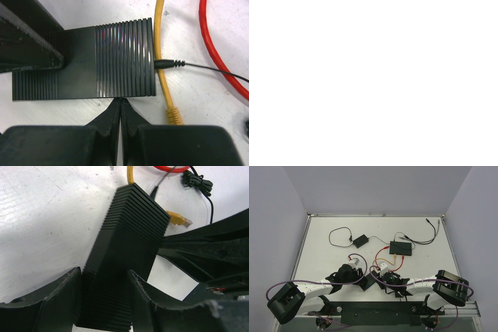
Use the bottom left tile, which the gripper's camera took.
Measure the switch at pixel (129, 233) for me, longest side. (Unit: m) Round it. Use a full sentence.

At full length, the switch at pixel (129, 233) measures close to 0.14 m.

Not the length, the width: how wide is the switch at pixel (129, 233) in m? Round it. Use a full sentence.

A grasp on the switch at pixel (129, 233) requires a jaw opening of about 0.07 m.

What's the distance from my viewpoint to the switch at pixel (129, 233) in m? Round it. Use a full sentence.

In this image, the depth of the switch at pixel (129, 233) is roughly 0.15 m.

